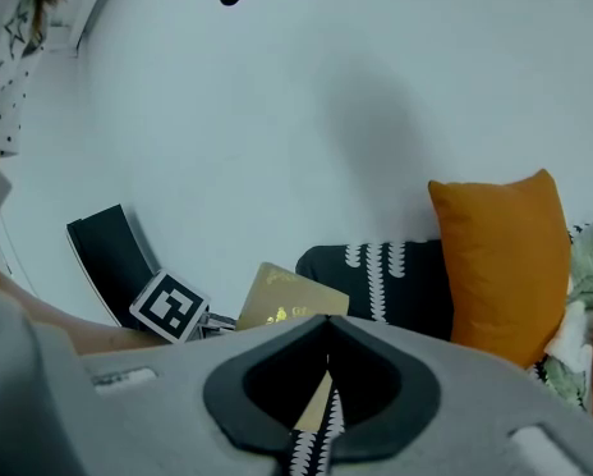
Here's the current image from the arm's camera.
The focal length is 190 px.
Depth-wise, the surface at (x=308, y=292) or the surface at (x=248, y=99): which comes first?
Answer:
surface at (x=308, y=292)
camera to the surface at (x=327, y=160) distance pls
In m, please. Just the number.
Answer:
0.507
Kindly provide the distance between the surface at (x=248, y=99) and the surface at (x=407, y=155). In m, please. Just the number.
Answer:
0.499
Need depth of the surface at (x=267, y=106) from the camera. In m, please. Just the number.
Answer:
0.507
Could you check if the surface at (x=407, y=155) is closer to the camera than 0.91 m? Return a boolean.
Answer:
true
